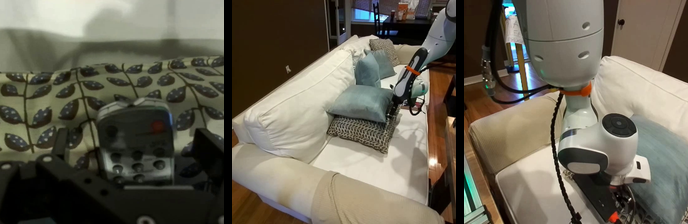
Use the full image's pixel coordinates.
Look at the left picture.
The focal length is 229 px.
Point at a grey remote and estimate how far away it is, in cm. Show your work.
Pixel: (137, 141)
Endpoints: (99, 142), (174, 140)
Apparent size = sqrt((174 - 99)^2 + (142 - 140)^2) = 75 px
Physical size ≈ 4.7 cm
Depth = focal length * physical size / apparent size = 229 * 4.7 / 75 = 14.4 cm
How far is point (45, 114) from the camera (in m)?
0.172
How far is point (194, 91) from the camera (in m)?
0.185
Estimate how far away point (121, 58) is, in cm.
27.1
